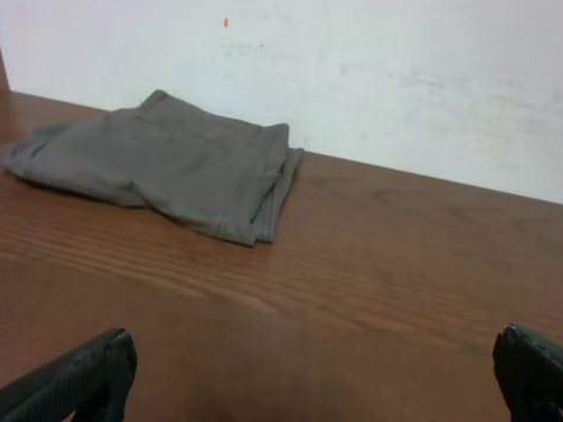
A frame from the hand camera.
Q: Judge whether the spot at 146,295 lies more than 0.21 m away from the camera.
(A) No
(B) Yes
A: B
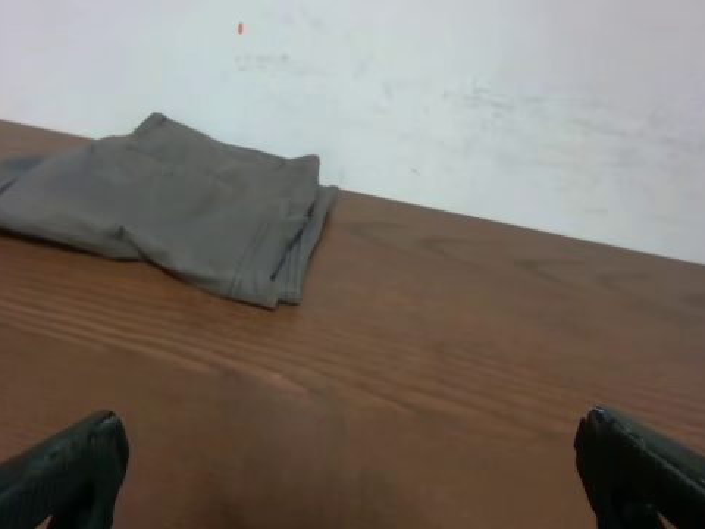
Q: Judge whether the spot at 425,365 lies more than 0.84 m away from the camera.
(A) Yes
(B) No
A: B
